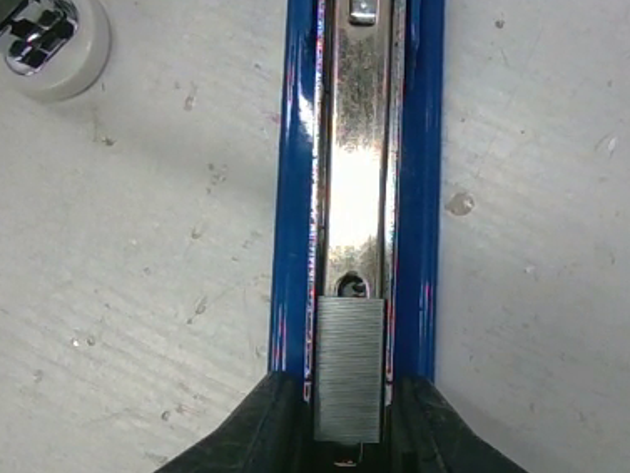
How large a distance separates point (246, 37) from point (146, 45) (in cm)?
2.3

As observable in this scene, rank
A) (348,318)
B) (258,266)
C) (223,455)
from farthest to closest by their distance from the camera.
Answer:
(258,266)
(348,318)
(223,455)

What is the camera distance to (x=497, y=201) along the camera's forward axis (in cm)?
15.5

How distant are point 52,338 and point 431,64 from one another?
4.17 inches

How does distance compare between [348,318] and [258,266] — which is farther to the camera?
[258,266]

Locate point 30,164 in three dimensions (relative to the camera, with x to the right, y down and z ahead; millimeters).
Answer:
(-65, -16, 174)

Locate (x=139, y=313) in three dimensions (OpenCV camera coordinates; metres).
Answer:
(-0.040, 0.018, 0.168)

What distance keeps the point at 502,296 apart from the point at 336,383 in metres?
0.043

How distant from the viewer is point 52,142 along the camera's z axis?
173mm

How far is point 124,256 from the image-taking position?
6.66 inches

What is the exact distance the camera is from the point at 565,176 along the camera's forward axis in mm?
153

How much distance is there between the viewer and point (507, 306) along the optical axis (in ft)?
0.505

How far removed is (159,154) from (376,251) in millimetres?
59

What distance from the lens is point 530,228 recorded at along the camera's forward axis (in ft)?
0.504

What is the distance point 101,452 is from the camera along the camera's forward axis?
0.168 meters

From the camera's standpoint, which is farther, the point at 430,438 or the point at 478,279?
the point at 478,279

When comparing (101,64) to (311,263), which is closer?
(311,263)

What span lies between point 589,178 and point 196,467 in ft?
0.341

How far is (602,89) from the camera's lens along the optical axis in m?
0.152

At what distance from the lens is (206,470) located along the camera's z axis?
91mm

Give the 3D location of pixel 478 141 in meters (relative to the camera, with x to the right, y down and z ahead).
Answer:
(0.035, -0.020, 0.156)

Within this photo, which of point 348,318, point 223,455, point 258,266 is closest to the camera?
point 223,455

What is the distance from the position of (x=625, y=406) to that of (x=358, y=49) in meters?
0.093
